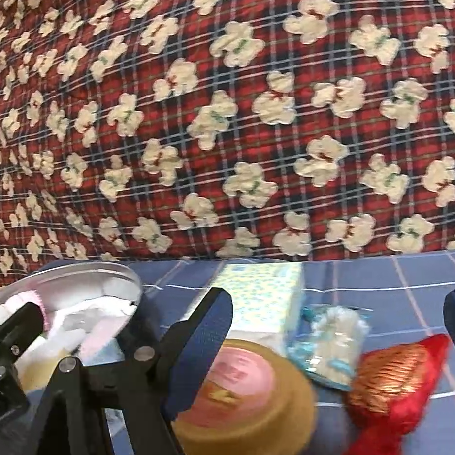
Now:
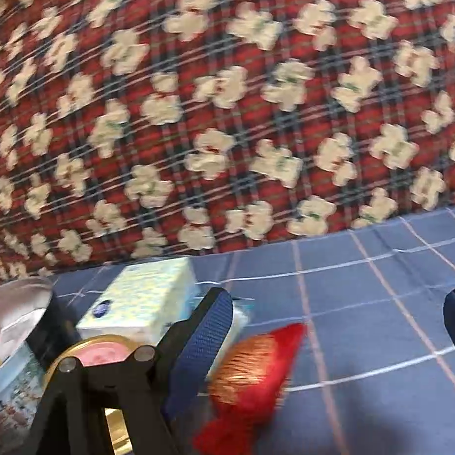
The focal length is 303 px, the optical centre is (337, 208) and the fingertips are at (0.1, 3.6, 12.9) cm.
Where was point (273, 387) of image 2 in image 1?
[424, 395]
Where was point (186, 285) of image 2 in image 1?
[300, 291]
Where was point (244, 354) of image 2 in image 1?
[396, 363]
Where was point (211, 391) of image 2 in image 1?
[353, 400]
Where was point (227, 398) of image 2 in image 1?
[379, 407]
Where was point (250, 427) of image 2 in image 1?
[402, 435]
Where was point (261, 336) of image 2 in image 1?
[407, 345]
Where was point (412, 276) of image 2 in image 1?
out of view
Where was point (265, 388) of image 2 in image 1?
[419, 397]
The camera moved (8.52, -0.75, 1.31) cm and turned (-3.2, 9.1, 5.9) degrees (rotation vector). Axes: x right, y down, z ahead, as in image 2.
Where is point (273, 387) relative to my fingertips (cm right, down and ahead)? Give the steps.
Match in image 1: (424, 395)
Lens distortion: too large to triangulate
Estimated depth ≈ 17.0 cm
Right of the camera ≈ -4.2 cm
Down from the camera ≈ 11.6 cm
From the fingertips = (right, down, depth) - fingertips = (-4.2, 11.6, 17.0) - (0.1, 3.6, 12.9) = (-4.3, 8.0, 4.1) cm
Is that point where the fingertips would close? no
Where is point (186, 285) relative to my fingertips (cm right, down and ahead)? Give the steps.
Match in image 1: (300, 291)
Lens distortion: too large to triangulate
Estimated depth ≈ 29.8 cm
Right of the camera ≈ -16.6 cm
Down from the camera ≈ 8.5 cm
From the fingertips = (right, down, depth) - fingertips = (-16.6, 8.5, 29.8) - (0.1, 3.6, 12.9) = (-16.7, 4.9, 16.9) cm
Is that point where the fingertips would close? no
